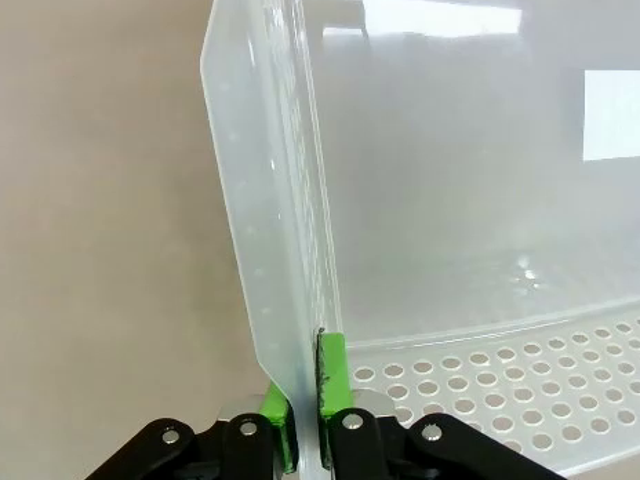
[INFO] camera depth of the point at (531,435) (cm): 17.6
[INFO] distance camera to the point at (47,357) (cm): 23.6
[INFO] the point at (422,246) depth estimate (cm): 20.8
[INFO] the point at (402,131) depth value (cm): 18.8
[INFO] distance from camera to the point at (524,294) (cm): 22.3
